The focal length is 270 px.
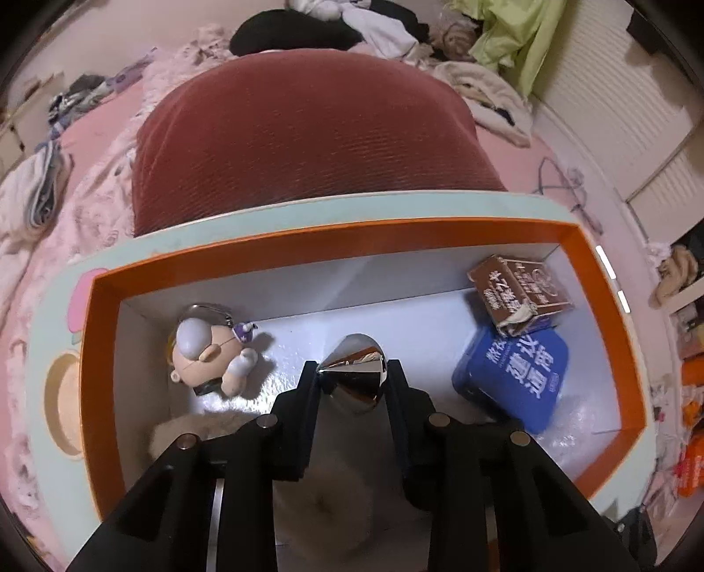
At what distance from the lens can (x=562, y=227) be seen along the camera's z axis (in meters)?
0.110

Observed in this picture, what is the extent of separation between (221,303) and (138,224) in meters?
0.125

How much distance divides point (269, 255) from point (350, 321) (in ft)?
0.206

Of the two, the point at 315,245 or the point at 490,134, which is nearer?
the point at 315,245

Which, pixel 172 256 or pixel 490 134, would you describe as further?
pixel 490 134

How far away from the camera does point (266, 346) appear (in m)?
0.132

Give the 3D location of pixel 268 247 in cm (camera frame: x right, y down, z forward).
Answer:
(-2.9, -1.8, 9.0)

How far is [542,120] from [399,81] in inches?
31.78

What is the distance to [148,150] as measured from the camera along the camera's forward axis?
0.466 ft

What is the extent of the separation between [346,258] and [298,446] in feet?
0.231

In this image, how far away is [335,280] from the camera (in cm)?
11.9

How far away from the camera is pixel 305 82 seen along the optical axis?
5.70 inches

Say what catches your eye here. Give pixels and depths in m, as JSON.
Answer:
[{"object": "orange box", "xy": [308, 247], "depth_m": 0.095}, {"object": "blue packet", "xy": [515, 374], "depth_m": 0.116}, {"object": "brown carton", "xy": [519, 286], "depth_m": 0.112}, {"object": "red cushion", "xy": [308, 132], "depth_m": 0.152}]

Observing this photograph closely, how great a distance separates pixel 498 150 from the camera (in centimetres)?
48.7

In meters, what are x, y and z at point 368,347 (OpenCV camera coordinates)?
(0.007, 0.020, 0.112)

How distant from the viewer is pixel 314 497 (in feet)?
0.338

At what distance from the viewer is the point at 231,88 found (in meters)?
0.136
